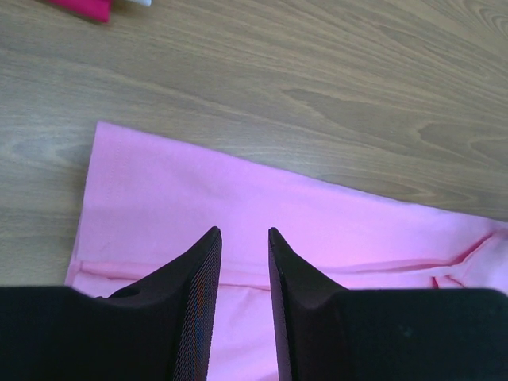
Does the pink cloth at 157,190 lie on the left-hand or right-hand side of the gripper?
Left

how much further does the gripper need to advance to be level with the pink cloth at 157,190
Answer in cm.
About 7.0 centimetres

